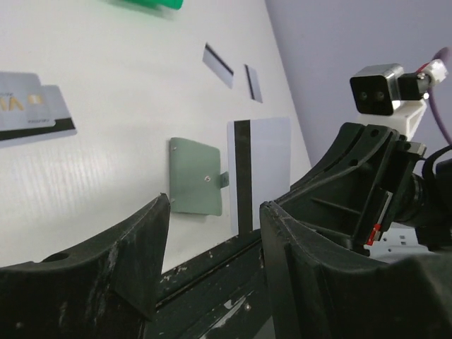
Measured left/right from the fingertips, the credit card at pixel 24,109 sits 18 cm left.
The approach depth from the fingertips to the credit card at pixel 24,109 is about 12 cm.
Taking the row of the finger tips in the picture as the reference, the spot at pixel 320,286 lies below it.
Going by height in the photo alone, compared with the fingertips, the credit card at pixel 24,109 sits higher.
